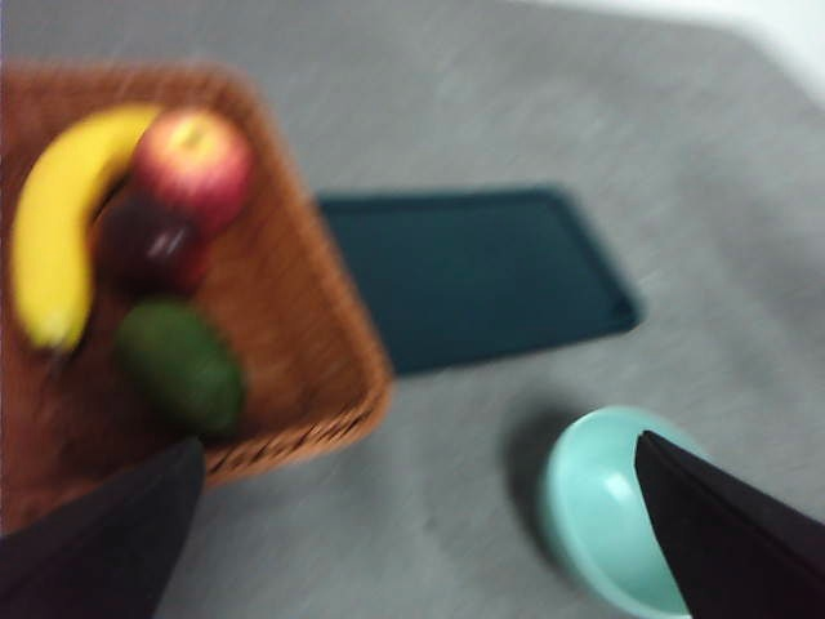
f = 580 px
(1) Pushing the brown wicker basket at pixel (276, 293) from its right side in the image, would it travel toward the edge or the middle of the photo?
Solution: the edge
(2) Judged from the camera's view, is the sentence 'the avocado is not on the gripper's right' true or false?
Solution: true
(3) Should a person facing the camera turn right to look at the avocado?
Solution: yes
(4) With y measured upward from the image's bottom edge, is the y of the avocado greater than the y of the yellow fruit at pixel (87, 157)?
Solution: no
